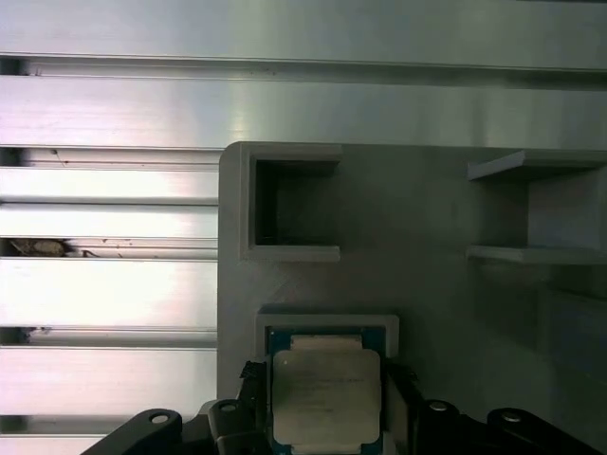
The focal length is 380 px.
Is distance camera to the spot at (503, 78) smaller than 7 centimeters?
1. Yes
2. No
2
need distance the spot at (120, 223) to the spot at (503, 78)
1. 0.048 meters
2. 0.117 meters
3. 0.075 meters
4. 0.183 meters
4
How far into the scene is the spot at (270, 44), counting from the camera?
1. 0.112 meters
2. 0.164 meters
2
